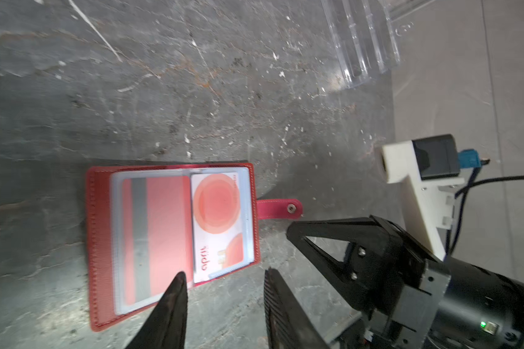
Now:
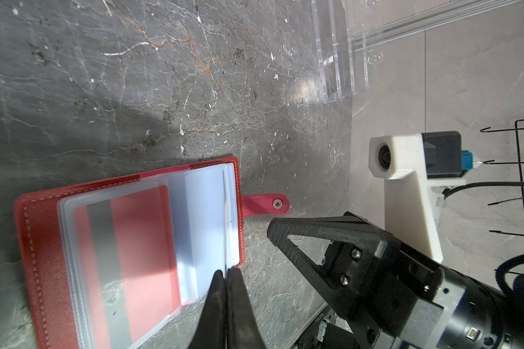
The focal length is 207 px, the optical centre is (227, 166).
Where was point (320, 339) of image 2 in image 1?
[368, 338]
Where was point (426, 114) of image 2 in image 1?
[493, 76]
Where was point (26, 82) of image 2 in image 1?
[68, 122]
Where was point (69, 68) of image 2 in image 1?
[95, 106]
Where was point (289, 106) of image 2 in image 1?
[301, 99]
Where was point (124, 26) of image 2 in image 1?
[131, 66]
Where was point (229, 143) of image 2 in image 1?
[235, 144]
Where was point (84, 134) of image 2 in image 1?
[109, 152]
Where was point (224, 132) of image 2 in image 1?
[229, 134]
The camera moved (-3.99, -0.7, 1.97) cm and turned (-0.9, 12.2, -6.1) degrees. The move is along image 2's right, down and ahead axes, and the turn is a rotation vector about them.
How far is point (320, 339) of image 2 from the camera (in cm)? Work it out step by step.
In image 1: (368, 338)
Lens distortion: small, but non-square pixels can throw off triangulation
Depth by eye ≈ 38.5 cm
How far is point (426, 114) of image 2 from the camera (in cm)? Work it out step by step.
In image 1: (493, 76)
Lens distortion: small, but non-square pixels can throw off triangulation
Depth by eye ≈ 59.6 cm
